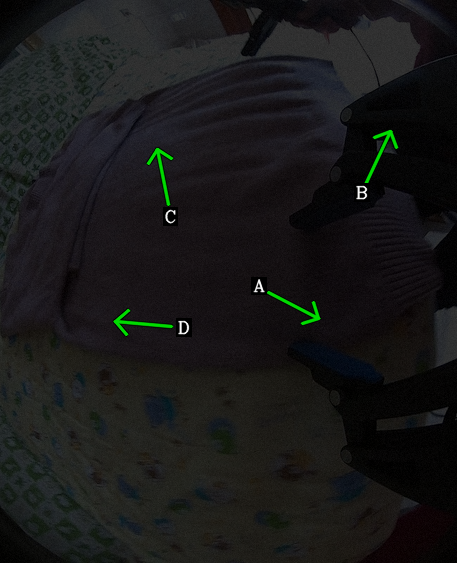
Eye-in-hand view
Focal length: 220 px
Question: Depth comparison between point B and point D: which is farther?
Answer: point D

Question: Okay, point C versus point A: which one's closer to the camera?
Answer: point A

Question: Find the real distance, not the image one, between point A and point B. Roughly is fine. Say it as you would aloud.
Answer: eleven centimetres

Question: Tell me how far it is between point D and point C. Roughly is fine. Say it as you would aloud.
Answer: twenty-one centimetres

